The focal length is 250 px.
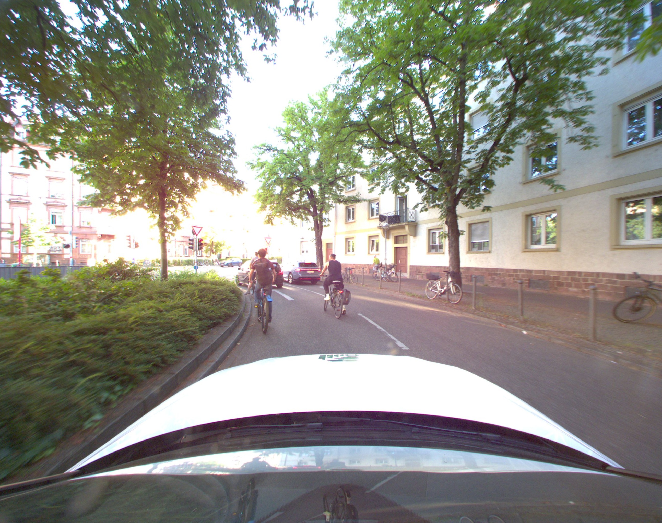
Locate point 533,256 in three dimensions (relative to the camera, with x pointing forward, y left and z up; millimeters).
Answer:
(10745, -8566, 136)

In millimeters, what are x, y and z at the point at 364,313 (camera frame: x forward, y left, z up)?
(7148, -845, -1520)

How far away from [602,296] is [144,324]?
1275cm

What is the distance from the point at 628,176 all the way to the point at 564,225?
7.35 ft

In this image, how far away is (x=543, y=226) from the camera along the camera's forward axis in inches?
414

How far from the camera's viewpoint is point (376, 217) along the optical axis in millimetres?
20918

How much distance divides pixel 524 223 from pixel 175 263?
4751 cm

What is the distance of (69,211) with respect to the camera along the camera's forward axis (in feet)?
111

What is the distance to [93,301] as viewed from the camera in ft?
14.3

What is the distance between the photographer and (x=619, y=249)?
26.4ft

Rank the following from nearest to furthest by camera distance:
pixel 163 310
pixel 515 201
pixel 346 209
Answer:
1. pixel 163 310
2. pixel 515 201
3. pixel 346 209

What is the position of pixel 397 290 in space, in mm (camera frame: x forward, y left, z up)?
(11772, -2931, -1452)

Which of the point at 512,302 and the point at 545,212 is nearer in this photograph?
the point at 512,302

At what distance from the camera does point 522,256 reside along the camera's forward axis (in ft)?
36.7

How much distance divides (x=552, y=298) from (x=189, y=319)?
1126 centimetres

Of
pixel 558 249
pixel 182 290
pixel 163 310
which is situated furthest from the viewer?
pixel 558 249

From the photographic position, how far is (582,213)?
9059 millimetres

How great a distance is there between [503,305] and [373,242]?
14663mm

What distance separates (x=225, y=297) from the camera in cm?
613

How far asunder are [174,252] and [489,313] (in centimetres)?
5092

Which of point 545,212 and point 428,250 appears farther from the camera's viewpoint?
point 428,250

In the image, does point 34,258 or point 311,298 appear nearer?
point 311,298

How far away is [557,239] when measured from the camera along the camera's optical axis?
9827 millimetres
